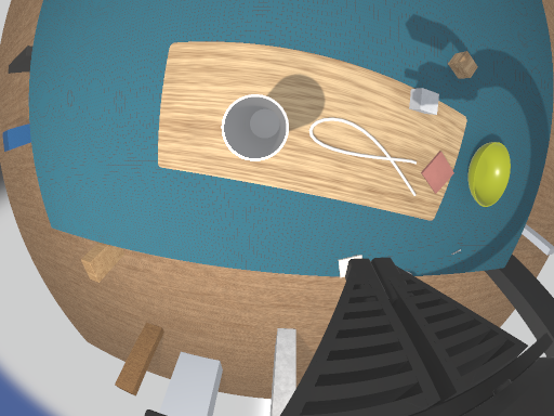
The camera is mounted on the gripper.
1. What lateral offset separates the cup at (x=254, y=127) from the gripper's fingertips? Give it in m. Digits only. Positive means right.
-0.083
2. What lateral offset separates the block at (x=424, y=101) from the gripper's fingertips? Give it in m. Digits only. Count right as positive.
0.196
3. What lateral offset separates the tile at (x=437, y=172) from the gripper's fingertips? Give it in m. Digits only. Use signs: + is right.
0.273
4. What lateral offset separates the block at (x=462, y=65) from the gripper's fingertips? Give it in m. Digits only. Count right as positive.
0.289
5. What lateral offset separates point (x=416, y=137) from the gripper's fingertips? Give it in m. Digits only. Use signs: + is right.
0.209
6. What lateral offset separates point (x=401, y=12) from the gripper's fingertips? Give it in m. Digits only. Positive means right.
0.179
